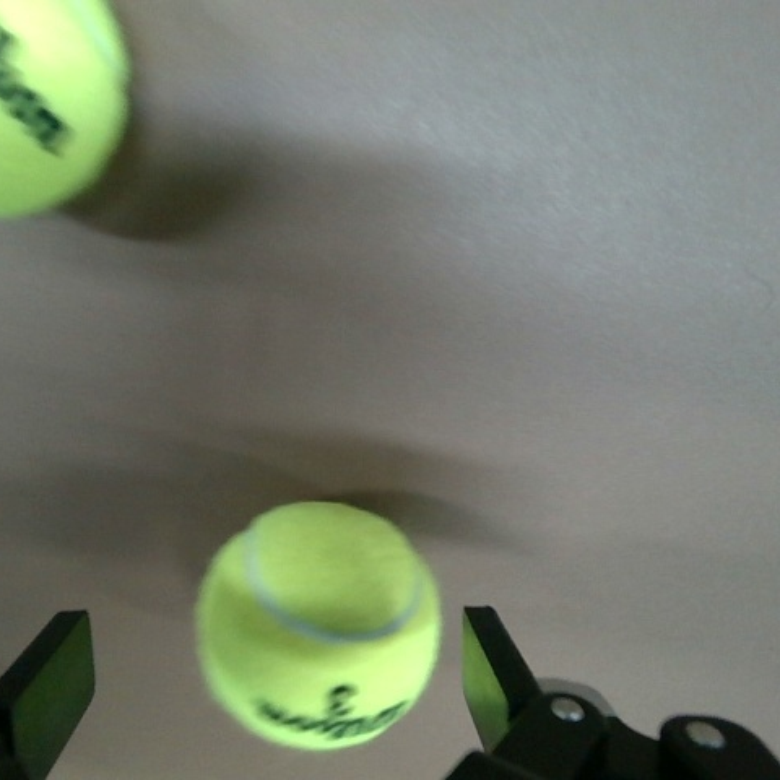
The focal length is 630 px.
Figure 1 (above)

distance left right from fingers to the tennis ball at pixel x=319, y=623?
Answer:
Probably 11 millimetres to the right.
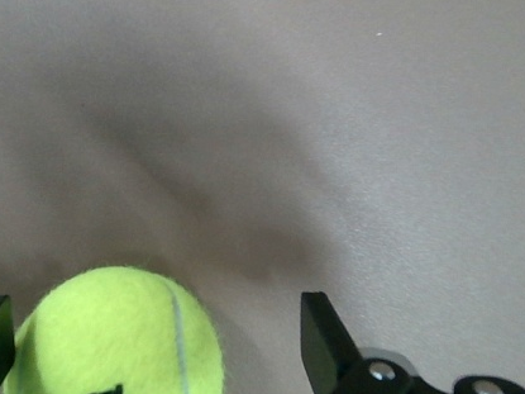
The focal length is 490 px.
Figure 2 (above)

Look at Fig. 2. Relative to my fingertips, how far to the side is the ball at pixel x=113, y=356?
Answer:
That's 10 millimetres to the left.
